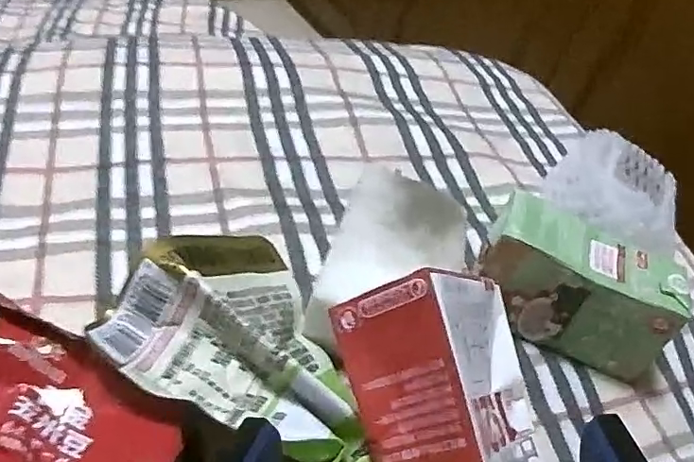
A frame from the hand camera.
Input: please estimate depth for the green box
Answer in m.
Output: Seen from the camera, the green box lies at a depth of 0.221 metres.
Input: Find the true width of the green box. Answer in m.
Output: The span of the green box from edge to edge is 0.053 metres.
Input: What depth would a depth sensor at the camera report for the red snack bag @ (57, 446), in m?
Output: From the lens, the red snack bag @ (57, 446) is about 0.133 metres away.
